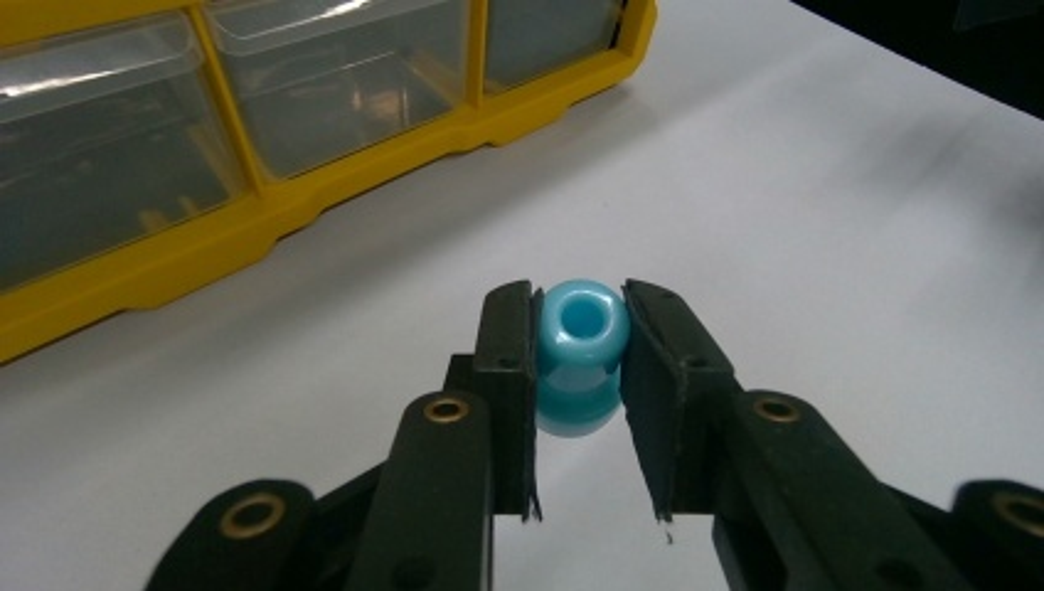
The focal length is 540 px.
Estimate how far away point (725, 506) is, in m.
0.07
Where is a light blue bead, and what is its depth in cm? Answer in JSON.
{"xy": [584, 323], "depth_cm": 10.1}
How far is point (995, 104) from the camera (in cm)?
40.8
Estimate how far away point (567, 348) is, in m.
0.09
